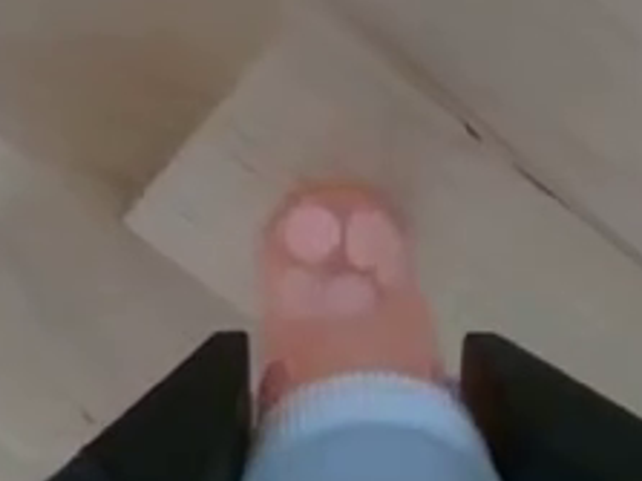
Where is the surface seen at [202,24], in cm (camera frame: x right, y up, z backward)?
(-1.7, 3.1, -13.0)

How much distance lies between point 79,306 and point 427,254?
0.056 meters

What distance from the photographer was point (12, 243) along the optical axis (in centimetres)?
14.3

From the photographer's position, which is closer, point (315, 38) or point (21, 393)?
point (315, 38)

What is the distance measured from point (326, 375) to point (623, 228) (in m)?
0.071

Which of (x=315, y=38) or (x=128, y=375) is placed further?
(x=128, y=375)

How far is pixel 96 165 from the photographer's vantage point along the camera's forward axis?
13.8 centimetres

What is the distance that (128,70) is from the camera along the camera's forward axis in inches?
5.20

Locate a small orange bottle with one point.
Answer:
(341,315)

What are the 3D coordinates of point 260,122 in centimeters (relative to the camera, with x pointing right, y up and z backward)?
(-0.9, 1.7, -13.5)

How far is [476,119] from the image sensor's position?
0.446 feet

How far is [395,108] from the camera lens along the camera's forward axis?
135 mm

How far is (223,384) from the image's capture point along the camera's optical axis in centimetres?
8.4

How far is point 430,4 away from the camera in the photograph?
12.9 centimetres

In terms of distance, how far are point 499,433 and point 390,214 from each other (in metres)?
0.053

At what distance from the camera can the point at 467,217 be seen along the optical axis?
0.142 metres

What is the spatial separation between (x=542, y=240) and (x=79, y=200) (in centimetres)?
7.1
